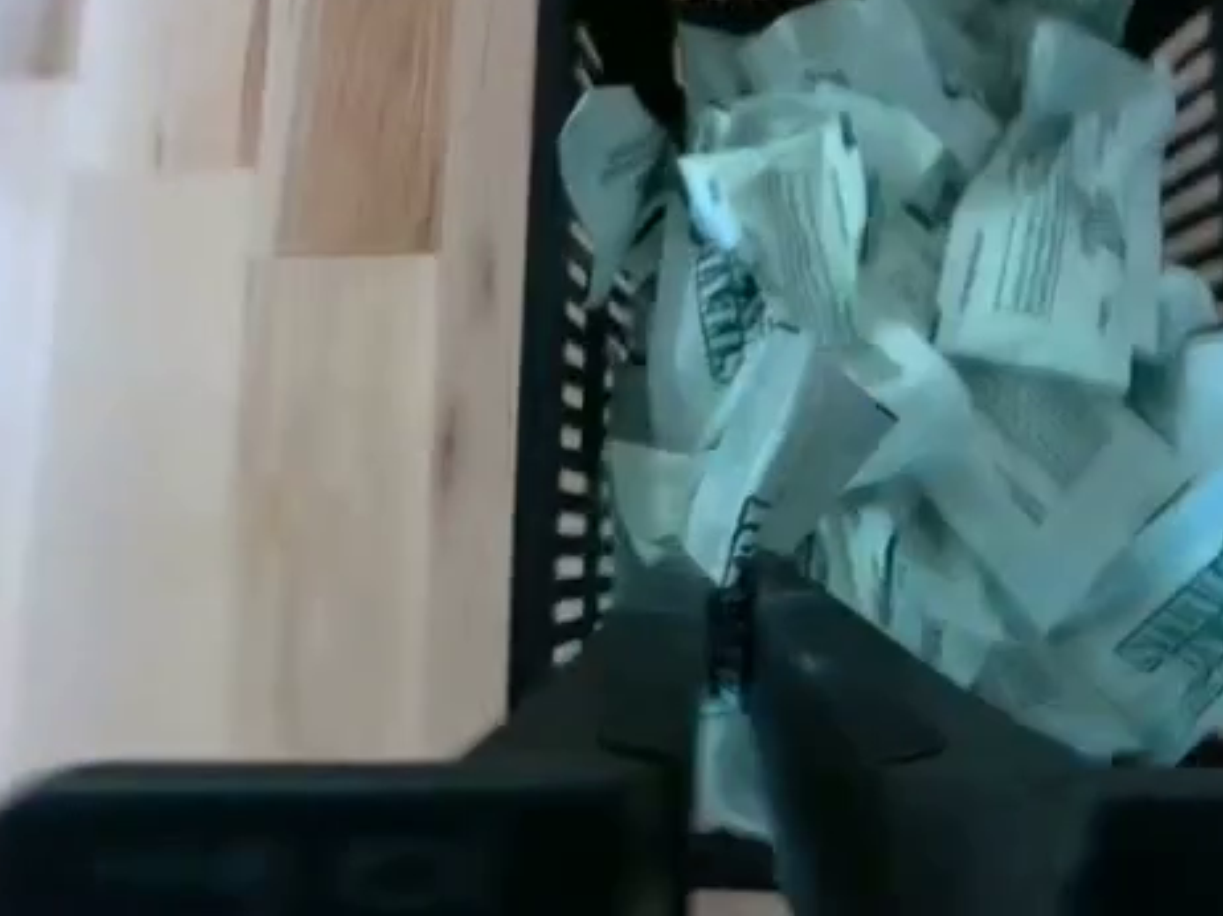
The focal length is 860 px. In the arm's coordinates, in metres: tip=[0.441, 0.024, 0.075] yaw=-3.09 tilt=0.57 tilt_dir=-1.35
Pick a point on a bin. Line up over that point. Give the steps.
Bin: pixel (612, 3)
Going straight down, the gripper lands at: (740, 612)
Offset right in the picture ~ -0.018 m
Offset up in the picture ~ 0.098 m
Picture right, in the arm's axes = (cos(yaw), sin(yaw)) = (cos(-3.09), sin(-3.09)) = (-0.999, -0.052)
Picture up, in the arm's axes = (-sin(yaw), cos(yaw)) = (0.052, -0.999)
Move = offset right * picture right + offset up * picture up = -0.018 * (-0.999, -0.052) + 0.098 * (0.052, -0.999) = (0.023, -0.097) m
Goal = tip + move = (0.441, 0.024) + (0.023, -0.097) = (0.464, -0.073) m
Distance to move = sqrt(0.023**2 + (-0.097)**2) = 0.100 m
Lined up before moving (within 0.02 m)? 0.100 >= 0.02, so no
